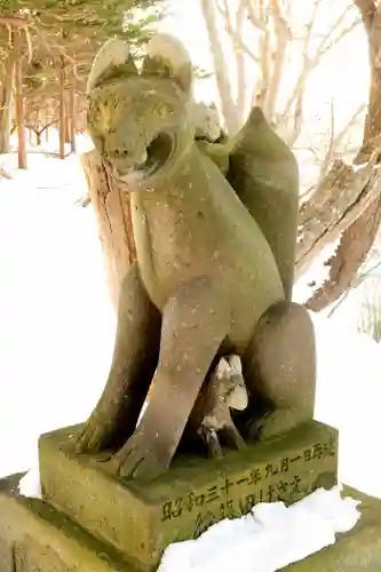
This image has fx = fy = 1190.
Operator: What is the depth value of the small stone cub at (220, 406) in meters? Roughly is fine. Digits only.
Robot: 2.1
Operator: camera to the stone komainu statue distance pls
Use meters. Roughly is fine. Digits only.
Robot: 2.0
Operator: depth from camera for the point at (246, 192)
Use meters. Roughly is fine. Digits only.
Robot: 2.1
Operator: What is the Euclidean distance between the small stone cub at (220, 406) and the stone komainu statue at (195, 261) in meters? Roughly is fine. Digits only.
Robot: 0.3
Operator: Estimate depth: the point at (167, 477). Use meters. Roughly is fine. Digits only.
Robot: 2.0
